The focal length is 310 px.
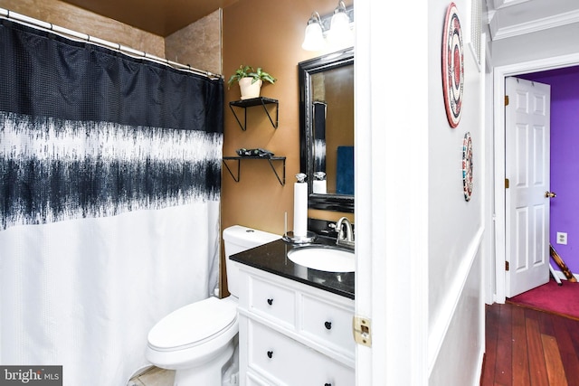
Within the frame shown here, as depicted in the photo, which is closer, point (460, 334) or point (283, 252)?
point (460, 334)

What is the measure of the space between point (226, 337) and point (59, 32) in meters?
1.71

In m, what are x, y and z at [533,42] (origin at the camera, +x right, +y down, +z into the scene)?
(1.88, -1.16, 2.42)

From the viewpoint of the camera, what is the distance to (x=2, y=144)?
1.37 m

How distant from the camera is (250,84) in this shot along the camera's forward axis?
6.36 feet

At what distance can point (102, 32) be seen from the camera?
2309mm

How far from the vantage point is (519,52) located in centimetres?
249

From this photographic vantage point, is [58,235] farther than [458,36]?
Yes

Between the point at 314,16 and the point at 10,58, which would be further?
the point at 314,16

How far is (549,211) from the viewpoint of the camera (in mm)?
3262

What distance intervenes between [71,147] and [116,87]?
0.41 m

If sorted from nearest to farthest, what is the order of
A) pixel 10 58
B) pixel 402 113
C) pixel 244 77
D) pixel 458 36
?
pixel 402 113
pixel 458 36
pixel 10 58
pixel 244 77

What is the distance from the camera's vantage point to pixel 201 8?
88.2 inches

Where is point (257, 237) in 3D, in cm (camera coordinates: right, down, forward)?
(-20, 27, 193)

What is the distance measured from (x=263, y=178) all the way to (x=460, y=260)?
4.15 ft

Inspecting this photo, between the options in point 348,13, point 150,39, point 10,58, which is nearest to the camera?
point 10,58

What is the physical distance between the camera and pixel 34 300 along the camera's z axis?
1.48 m

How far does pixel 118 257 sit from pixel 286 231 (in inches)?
38.0

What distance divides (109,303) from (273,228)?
1.01 m

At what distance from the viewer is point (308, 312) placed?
1150 millimetres

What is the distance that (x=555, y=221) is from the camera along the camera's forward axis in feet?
10.8

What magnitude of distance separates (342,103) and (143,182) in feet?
4.05

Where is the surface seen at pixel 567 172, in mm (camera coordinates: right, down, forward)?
(2805, -210, 3168)
